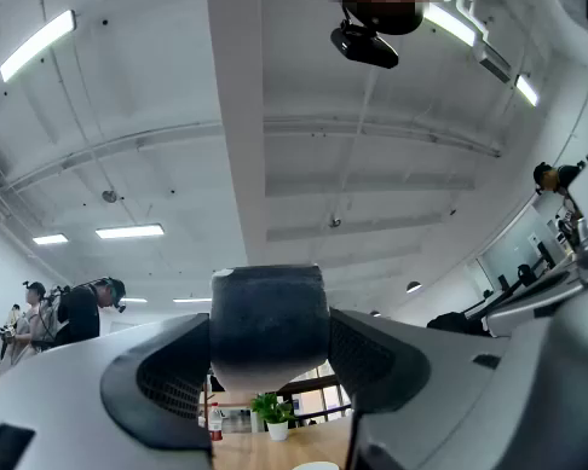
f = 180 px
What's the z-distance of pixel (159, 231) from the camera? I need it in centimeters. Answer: 225.3 cm
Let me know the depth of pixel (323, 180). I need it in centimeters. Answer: 330.0 cm
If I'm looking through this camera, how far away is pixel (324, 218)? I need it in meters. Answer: 4.171 m
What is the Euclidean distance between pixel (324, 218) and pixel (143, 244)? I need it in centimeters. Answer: 447.7 cm
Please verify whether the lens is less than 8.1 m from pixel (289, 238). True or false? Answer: true
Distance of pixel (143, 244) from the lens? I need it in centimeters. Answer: 362.7 cm
